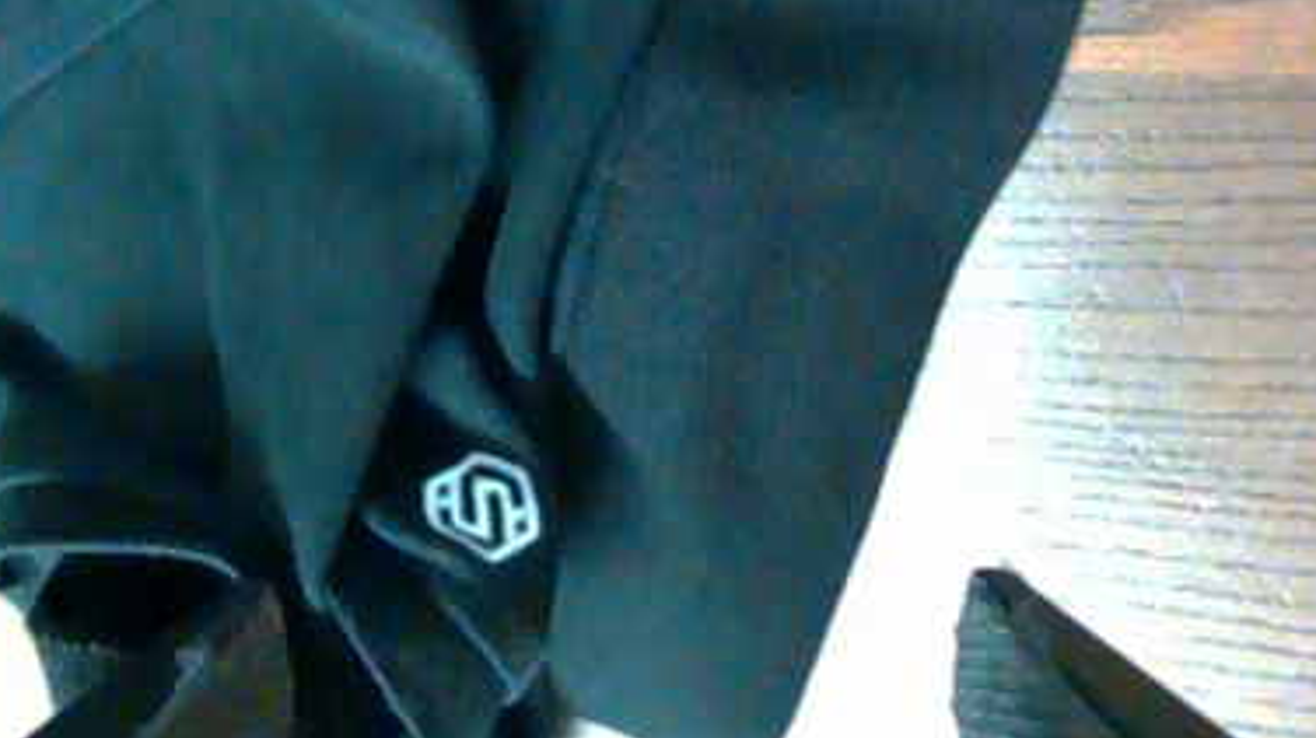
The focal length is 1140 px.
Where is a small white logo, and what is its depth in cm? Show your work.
Location: (477, 498)
Edge pixels: (459, 465), (513, 555)
Apparent size = √((513 − 459)² + (555 − 465)²) = 105 px
True size ≈ 1.7 cm
Distance = focal length × true size ÷ apparent size = 1140 × 1.7 ÷ 105 = 18.5 cm
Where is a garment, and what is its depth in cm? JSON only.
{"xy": [355, 218], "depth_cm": 18.3}
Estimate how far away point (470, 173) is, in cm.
17.7
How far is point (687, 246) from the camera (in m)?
0.182
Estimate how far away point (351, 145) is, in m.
0.184
